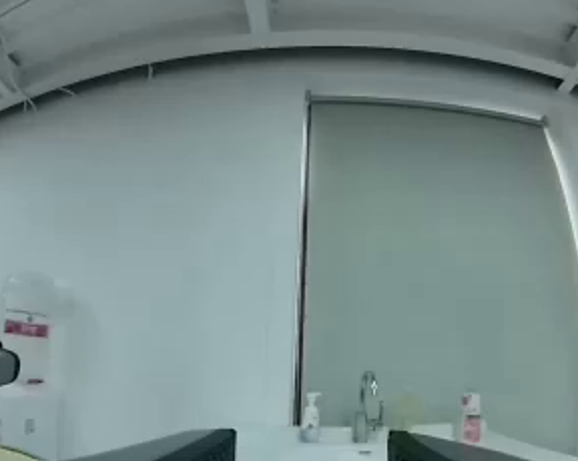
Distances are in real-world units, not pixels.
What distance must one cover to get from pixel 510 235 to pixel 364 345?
94.4 cm

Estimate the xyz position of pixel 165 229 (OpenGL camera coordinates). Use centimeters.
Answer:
(-55.3, 1.5, -132.5)

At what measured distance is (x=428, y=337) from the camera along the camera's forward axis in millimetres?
1151

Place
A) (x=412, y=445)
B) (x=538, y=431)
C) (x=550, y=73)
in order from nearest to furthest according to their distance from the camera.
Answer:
(x=412, y=445)
(x=538, y=431)
(x=550, y=73)

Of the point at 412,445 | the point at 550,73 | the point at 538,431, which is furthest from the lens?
the point at 550,73

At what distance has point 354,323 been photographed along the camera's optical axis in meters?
1.21

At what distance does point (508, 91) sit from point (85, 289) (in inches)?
97.02

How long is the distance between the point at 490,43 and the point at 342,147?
1.04 m

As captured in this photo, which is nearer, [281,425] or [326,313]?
[281,425]

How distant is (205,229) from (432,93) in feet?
4.73

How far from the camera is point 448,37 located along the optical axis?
4.561 feet

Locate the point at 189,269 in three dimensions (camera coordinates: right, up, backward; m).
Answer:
(-0.416, -0.155, -1.230)

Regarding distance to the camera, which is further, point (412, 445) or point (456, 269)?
point (456, 269)

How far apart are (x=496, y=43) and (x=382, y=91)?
71.3 centimetres

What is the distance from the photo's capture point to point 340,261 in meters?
1.33

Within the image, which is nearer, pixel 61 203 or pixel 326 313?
pixel 326 313

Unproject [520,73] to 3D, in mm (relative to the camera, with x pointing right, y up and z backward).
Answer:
(1413, 1058, -1535)

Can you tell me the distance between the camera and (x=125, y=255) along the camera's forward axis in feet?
4.26

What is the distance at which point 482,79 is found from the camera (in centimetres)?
151.2

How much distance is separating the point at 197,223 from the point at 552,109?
7.048 ft

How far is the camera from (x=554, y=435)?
2.882ft

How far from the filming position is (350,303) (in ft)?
4.09

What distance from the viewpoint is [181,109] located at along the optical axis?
5.364ft
